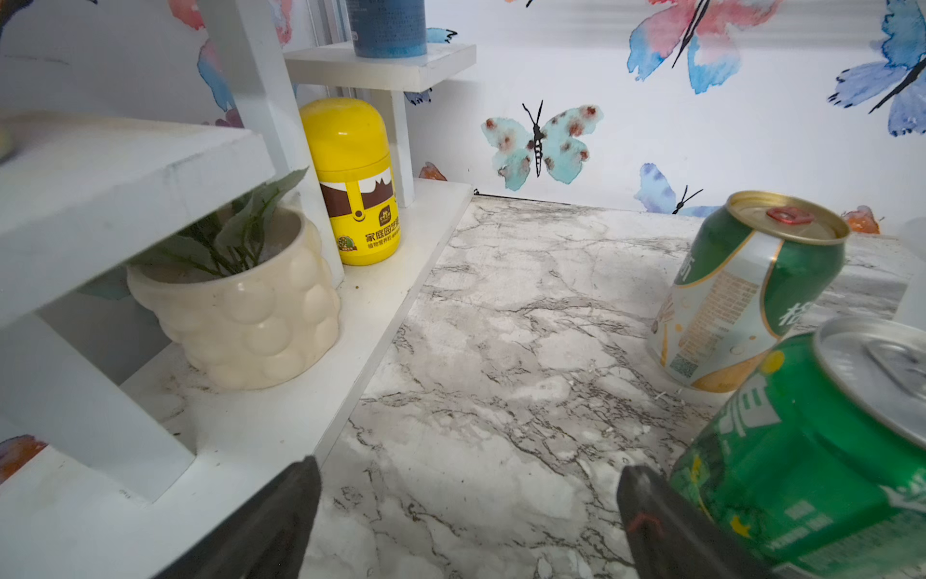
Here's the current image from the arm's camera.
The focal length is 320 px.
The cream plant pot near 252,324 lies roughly 147mm from the fingertips.
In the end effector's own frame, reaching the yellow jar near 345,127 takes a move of 91mm left, 83mm up and 207mm forward.
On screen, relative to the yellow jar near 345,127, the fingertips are lower.
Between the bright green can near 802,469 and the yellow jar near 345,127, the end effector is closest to the bright green can.
